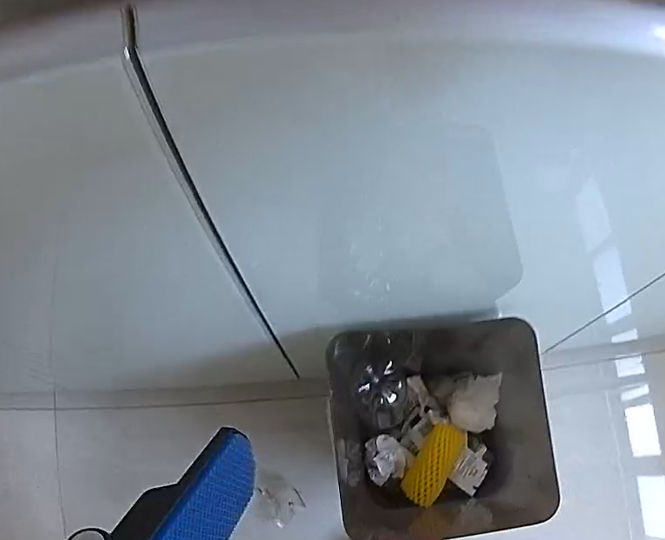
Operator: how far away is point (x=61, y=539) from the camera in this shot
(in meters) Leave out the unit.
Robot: 0.768
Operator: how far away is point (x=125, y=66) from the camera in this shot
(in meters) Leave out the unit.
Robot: 0.166
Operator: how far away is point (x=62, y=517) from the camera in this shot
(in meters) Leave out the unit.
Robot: 0.779
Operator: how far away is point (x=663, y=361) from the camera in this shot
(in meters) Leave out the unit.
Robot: 0.821
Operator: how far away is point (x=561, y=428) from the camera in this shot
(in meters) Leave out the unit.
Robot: 0.794
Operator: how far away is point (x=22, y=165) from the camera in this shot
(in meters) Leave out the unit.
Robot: 0.214
